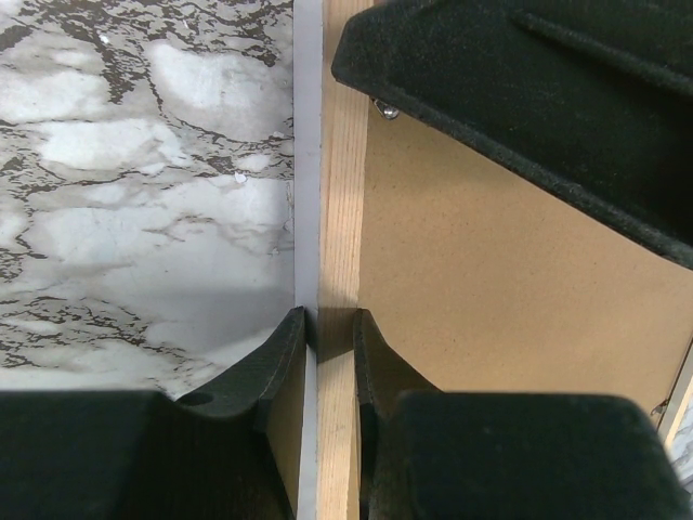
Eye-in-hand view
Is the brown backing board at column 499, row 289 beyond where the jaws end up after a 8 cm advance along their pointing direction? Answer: no
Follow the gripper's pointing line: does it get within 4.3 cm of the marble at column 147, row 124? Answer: no
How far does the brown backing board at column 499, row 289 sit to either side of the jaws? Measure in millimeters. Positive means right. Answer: 74
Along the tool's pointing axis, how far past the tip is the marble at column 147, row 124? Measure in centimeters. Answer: 2.0
